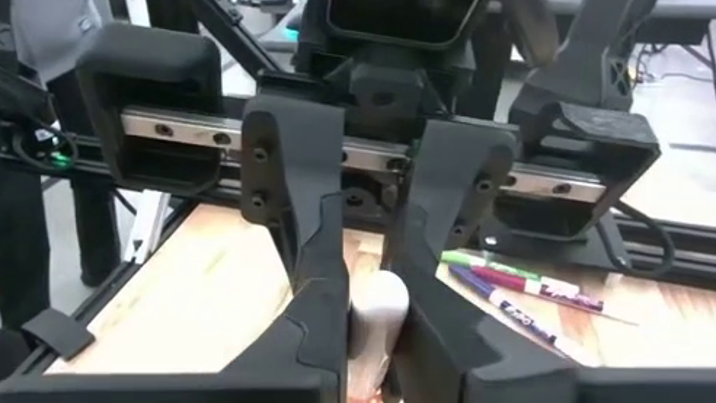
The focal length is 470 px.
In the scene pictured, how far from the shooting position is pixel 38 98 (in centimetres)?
50.3

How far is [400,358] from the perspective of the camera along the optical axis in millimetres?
89

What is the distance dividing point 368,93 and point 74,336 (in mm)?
320

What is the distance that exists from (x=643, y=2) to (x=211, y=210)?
1.390 feet

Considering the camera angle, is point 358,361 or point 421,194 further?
point 421,194

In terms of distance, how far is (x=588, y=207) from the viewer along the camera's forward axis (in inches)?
7.15

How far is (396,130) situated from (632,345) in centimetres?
31.8

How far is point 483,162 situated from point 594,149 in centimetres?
5.5

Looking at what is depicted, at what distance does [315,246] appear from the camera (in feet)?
0.41

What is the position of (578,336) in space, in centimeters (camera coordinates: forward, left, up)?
(38.2, -17.0, -10.5)

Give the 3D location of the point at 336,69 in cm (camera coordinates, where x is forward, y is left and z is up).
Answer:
(15.5, 0.7, 4.4)

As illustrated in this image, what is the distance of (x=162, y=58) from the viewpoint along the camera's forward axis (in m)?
0.14

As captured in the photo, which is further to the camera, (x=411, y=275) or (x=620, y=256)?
(x=620, y=256)

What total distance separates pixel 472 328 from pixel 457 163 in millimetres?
76

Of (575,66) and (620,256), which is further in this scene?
(620,256)

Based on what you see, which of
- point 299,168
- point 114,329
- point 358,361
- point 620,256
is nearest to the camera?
point 358,361

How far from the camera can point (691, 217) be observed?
0.52 meters

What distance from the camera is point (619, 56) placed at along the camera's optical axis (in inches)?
14.68

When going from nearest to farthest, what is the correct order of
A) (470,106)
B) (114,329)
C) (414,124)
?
(414,124)
(114,329)
(470,106)

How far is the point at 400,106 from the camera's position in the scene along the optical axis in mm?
156

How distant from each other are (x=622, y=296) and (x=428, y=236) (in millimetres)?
360

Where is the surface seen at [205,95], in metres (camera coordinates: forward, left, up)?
(0.152, 0.050, 0.035)

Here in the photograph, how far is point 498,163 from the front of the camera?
145 mm
